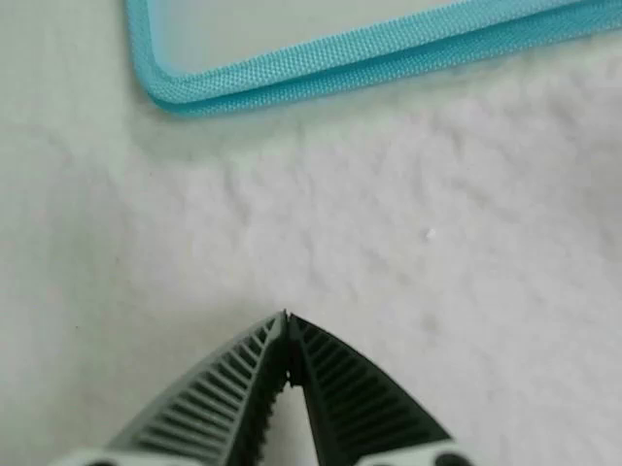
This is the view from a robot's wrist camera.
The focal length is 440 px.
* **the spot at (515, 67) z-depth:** 6 in
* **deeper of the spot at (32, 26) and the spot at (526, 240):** the spot at (32, 26)
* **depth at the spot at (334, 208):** 6 in
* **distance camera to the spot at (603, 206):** 6 in
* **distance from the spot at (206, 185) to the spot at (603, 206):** 5 in
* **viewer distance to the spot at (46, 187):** 7 in
